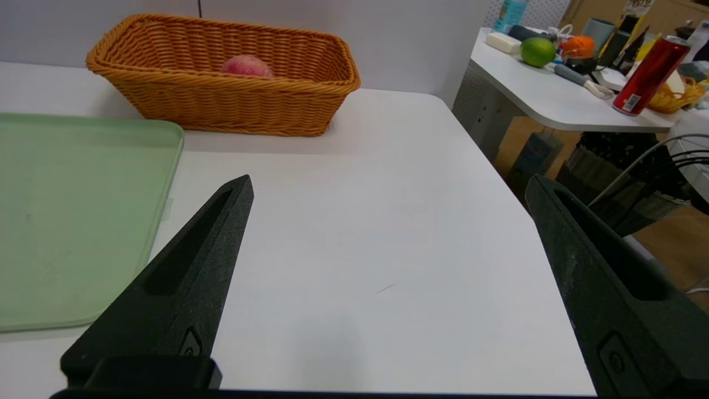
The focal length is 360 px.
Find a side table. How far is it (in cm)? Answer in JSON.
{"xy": [553, 99], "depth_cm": 73.7}
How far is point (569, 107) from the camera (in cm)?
71.8
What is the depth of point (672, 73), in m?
0.76
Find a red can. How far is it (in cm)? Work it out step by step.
Location: (645, 75)
Edge pixels: (638, 66), (662, 84)
Size in pixels = √((662 - 638)² + (84 - 66)²) = 30 px
True size ≈ 5.8 cm
Distance = focal length · true size / size in pixels = 360 · 5.8 / 30 = 69.6 cm
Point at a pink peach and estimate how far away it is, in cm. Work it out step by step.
Location: (247, 66)
Edge pixels: (225, 63), (269, 67)
Size in pixels = √((269 - 225)² + (67 - 63)²) = 44 px
True size ≈ 5.2 cm
Distance = focal length · true size / size in pixels = 360 · 5.2 / 44 = 42.5 cm
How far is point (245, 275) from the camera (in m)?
0.30
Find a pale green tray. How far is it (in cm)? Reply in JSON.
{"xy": [67, 210], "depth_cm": 32.1}
